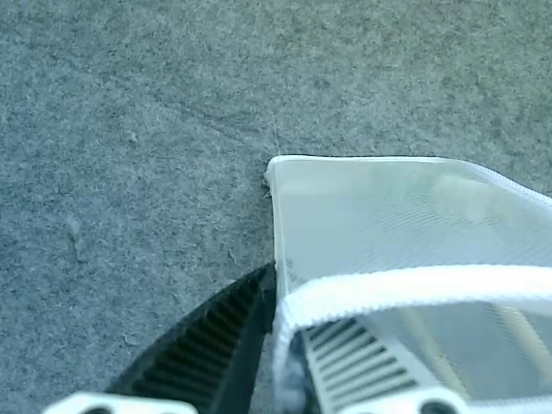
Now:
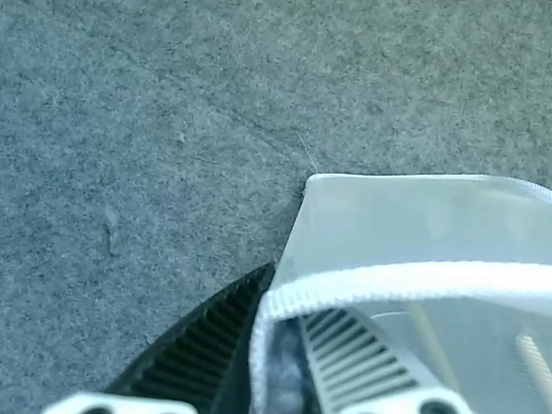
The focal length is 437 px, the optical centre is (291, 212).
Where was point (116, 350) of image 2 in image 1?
[97, 354]
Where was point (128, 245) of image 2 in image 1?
[95, 250]
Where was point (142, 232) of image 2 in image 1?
[106, 235]
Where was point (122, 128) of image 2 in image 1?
[74, 135]
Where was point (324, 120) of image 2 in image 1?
[272, 101]
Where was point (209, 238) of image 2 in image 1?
[173, 233]
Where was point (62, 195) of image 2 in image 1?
[23, 209]
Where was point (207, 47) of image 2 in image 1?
[147, 44]
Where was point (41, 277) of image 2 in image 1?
[13, 293]
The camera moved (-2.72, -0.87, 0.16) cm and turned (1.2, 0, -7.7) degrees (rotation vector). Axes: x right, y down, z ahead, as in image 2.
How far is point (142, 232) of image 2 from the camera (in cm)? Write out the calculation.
Match in image 1: (106, 235)
Lens distortion: small
Without the rotation = (106, 235) rotated by (-1.2, 0, 7.7) degrees = (104, 219)
Disparity in x = 104 - 142 = -38 px
Pixels from centre = 104 - 291 = -187 px
Depth = (focal length * move right - pixels from centre * move ahead) / disparity = (437 * (-2.72) - (-187) * 0.16) / (-38) = (-1188.64 - (-29.92)) / (-38) = -1158.72 / (-38) = 30.5 cm
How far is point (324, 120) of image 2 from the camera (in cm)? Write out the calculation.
Match in image 1: (272, 101)
Lens distortion: small
Without the rotation = (272, 101) rotated by (-1.2, 0, 7.7) degrees = (286, 109)
Disparity in x = 286 - 324 = -38 px
Pixels from centre = 286 - 291 = -5 px
Depth = (focal length * move right - pixels from centre * move ahead) / disparity = (437 * (-2.72) - (-5) * 0.16) / (-38) = (-1188.64 - (-0.8)) / (-38) = -1187.84 / (-38) = 31.3 cm
